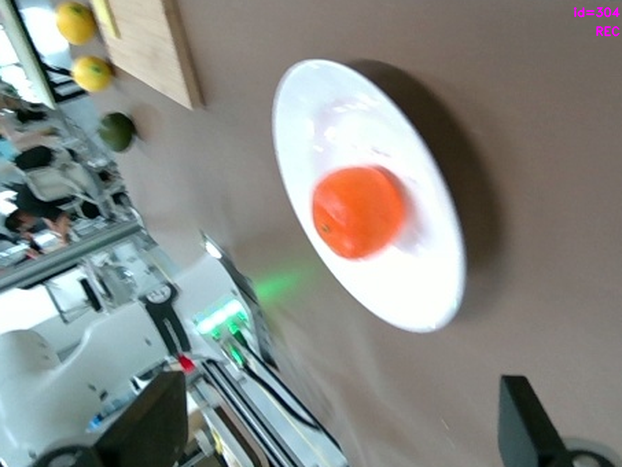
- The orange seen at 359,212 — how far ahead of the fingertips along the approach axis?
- approx. 22.3 centimeters
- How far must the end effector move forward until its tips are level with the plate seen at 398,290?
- approx. 26.8 centimeters
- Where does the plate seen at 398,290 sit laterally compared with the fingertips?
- right: 2.7 centimeters
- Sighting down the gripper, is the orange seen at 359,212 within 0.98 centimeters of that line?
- nope
